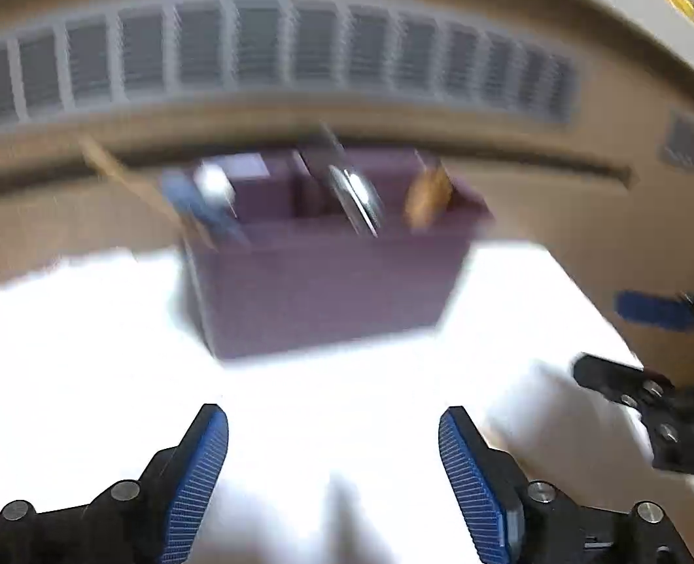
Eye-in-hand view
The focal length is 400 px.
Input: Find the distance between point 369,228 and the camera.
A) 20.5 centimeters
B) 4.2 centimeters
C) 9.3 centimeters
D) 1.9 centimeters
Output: A
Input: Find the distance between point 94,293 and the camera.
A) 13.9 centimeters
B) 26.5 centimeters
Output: B
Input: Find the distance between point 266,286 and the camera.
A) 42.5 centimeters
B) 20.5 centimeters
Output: B
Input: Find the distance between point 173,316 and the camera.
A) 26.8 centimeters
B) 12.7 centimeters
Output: A
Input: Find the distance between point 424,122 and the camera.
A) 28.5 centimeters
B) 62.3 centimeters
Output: A
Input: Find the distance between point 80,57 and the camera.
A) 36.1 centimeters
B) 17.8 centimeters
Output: B
